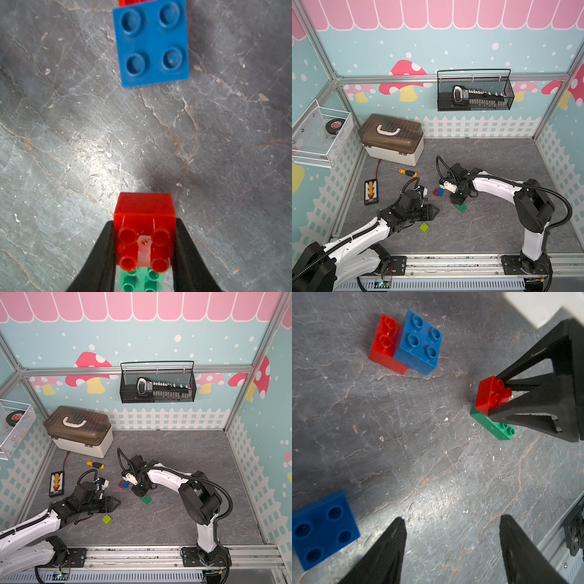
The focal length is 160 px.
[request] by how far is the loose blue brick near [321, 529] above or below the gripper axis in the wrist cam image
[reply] 0.6 centimetres down
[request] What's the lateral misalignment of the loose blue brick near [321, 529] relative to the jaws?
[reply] 8.0 centimetres left
